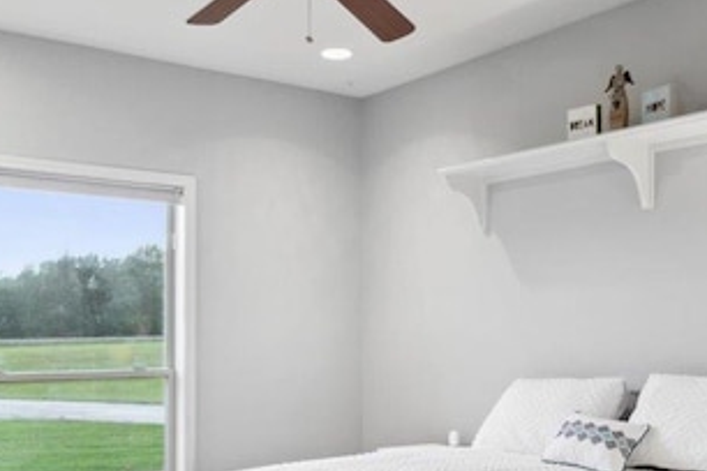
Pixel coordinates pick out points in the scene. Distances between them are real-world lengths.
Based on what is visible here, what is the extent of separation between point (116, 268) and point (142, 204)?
15.0 inches

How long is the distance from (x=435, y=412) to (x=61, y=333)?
2060 mm

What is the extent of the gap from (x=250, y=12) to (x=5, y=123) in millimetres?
1305

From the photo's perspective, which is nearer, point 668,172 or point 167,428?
point 668,172

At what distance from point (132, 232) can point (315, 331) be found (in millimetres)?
1231

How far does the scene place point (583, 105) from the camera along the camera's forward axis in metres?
4.13

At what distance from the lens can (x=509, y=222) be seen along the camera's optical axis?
451 centimetres

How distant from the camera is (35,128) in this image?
4.36 m

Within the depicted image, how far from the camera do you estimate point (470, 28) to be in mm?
4310

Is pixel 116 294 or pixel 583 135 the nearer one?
pixel 583 135

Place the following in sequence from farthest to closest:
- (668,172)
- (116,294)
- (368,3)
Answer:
1. (116,294)
2. (668,172)
3. (368,3)

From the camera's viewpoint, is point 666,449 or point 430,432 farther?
point 430,432

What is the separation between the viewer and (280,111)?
524 cm

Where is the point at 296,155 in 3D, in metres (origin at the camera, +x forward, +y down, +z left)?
(5.29, -0.46, 0.34)

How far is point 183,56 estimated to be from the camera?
4.72 meters

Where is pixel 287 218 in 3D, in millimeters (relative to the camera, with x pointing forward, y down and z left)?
(5210, -93, 390)

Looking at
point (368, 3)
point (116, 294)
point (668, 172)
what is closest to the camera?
point (368, 3)

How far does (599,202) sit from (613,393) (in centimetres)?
92

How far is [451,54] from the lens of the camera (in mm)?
4698

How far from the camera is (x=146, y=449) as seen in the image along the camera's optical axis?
4696 millimetres

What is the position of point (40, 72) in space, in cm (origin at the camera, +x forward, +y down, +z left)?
(440, -78, 153)

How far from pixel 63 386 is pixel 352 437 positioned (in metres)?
1.81

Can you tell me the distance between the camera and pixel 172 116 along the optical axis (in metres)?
4.81
